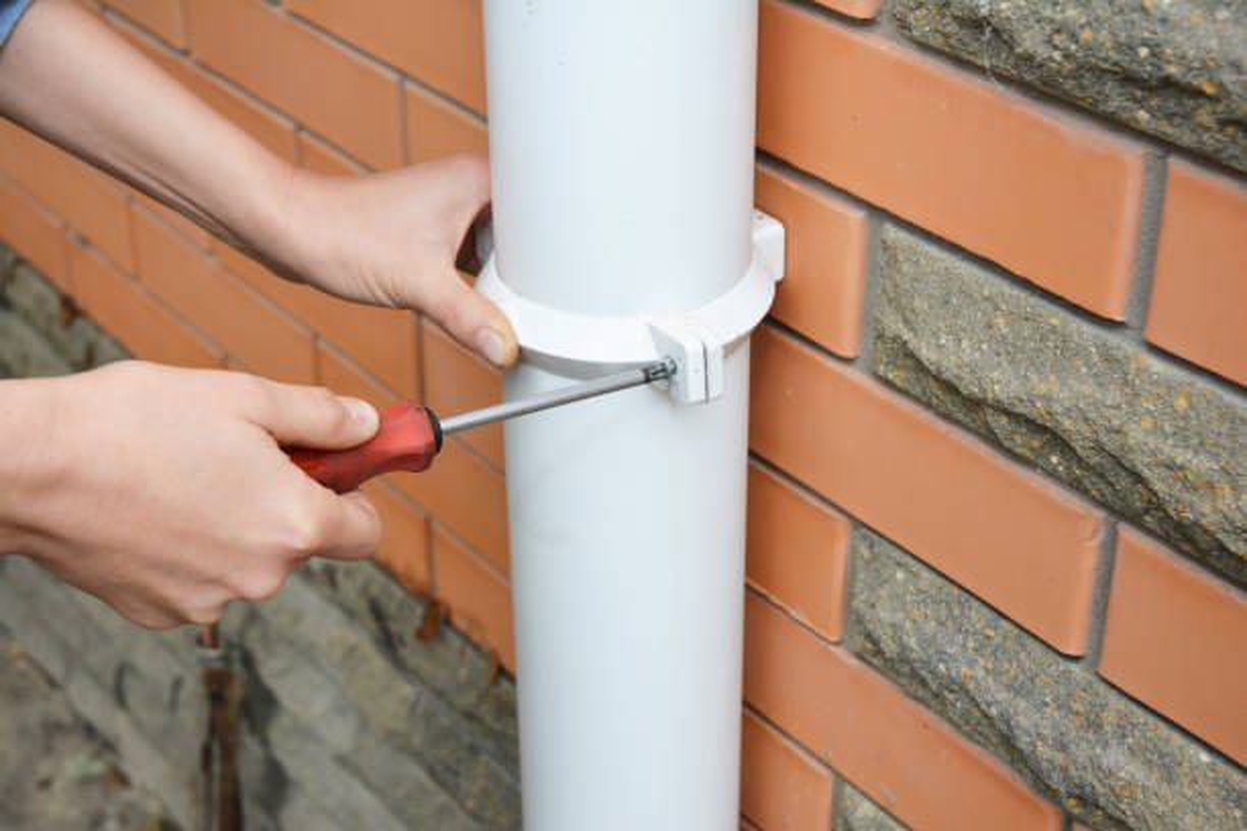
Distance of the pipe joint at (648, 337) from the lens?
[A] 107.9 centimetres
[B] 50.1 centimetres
[A] 107.9 centimetres
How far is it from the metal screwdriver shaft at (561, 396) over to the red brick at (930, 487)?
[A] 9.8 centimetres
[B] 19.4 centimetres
[B] 19.4 centimetres
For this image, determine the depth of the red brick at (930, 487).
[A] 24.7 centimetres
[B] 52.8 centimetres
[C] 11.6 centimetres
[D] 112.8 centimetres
[D] 112.8 centimetres
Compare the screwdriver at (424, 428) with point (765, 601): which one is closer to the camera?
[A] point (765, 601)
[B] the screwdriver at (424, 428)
[B] the screwdriver at (424, 428)
